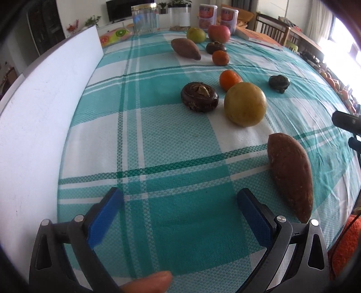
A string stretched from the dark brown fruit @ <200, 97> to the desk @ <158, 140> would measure 6.4 cm.
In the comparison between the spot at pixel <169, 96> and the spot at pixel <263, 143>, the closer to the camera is the spot at pixel <263, 143>.
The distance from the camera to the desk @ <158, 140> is 13.7 cm.
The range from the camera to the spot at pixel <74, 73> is 15.3 cm.
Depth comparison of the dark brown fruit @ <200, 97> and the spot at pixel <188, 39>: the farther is the spot at pixel <188, 39>.
